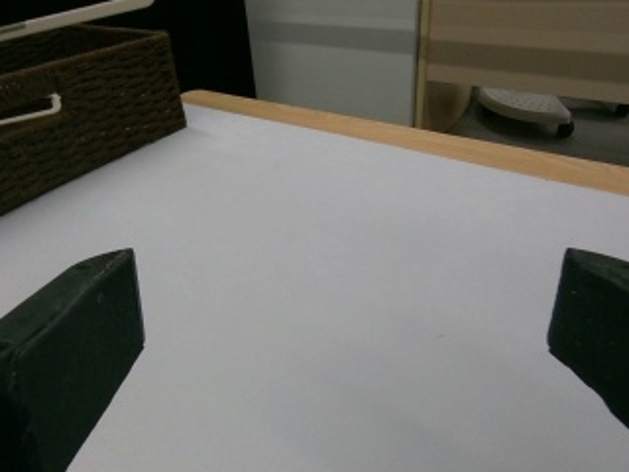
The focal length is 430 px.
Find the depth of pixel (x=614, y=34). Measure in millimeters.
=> 1137
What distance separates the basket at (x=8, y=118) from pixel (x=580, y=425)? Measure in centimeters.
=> 51.1
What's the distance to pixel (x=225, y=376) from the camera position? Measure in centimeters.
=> 25.2
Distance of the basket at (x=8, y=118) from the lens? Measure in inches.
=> 15.9
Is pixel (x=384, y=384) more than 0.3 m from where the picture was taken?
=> no
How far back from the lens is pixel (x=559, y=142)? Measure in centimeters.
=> 169.1
